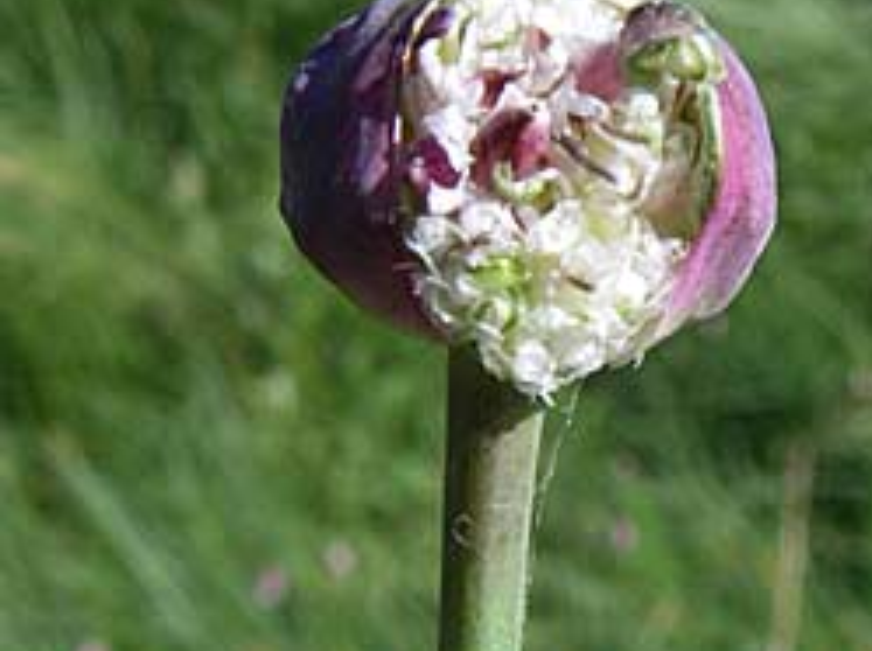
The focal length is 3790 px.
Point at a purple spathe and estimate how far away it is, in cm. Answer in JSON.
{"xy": [355, 155], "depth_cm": 23.3}
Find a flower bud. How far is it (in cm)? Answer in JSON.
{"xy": [534, 145], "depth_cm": 23.1}
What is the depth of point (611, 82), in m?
0.233
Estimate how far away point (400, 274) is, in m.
0.233
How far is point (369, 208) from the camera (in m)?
0.233
